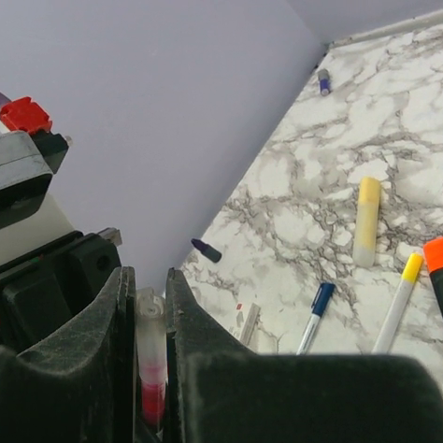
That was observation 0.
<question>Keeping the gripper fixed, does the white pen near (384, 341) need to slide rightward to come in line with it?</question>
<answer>No</answer>
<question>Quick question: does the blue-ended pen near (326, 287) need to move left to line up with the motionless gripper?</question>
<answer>Yes</answer>
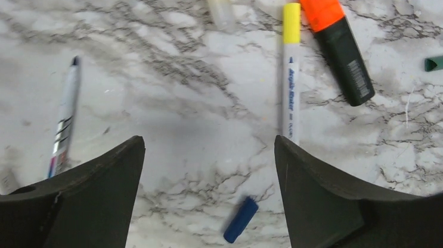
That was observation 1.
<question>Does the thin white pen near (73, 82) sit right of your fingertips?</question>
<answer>No</answer>
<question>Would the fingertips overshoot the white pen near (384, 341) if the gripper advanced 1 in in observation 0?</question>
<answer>No</answer>
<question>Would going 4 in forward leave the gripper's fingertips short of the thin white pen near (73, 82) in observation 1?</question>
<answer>No</answer>
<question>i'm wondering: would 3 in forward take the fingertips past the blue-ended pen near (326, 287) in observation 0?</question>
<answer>No</answer>
